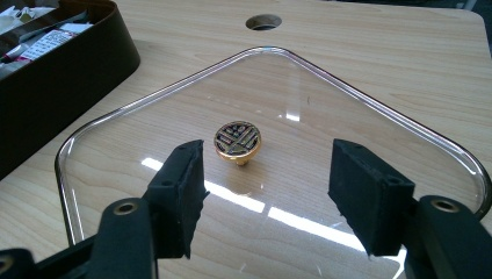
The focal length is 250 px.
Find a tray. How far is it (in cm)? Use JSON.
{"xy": [274, 231], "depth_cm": 15.8}
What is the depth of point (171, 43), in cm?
33.5
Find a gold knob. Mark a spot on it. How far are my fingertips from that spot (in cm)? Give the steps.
Where the fingertips would meet: pixel (265, 154), depth ~ 11.2 cm
Gold knob: pixel (238, 137), depth ~ 17.4 cm
Ahead = object depth - fingertip depth = 17.4 - 11.2 = 6.2 cm
Right of the fingertips ~ -1.4 cm
Down from the fingertips ~ -0.8 cm
Distance = sqrt(ahead**2 + right**2 + down**2) = sqrt(6.2**2 + (-1.4)**2 + (-0.8)**2) = 6.4 cm
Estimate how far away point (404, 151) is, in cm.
18.6
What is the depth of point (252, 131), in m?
0.176
